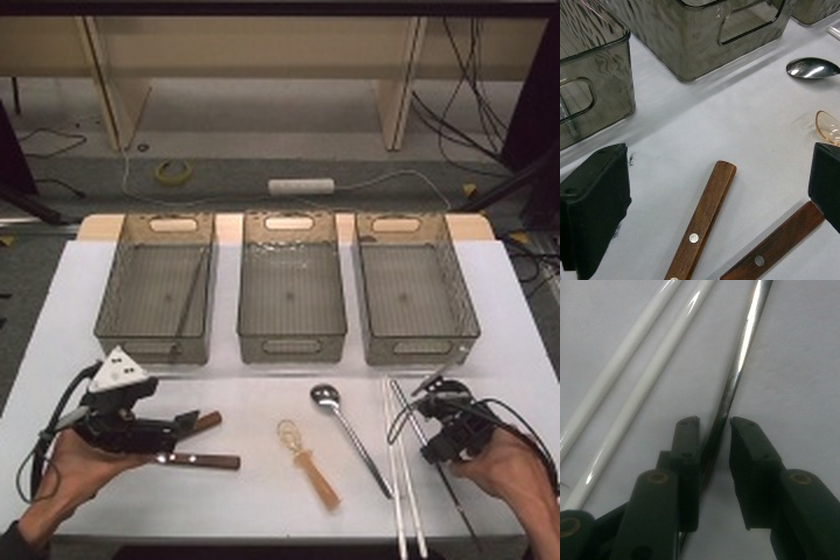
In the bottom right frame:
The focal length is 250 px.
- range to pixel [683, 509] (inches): 3
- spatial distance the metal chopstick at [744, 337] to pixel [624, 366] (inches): 2
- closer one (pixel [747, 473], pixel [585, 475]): pixel [747, 473]
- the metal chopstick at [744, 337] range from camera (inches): 4
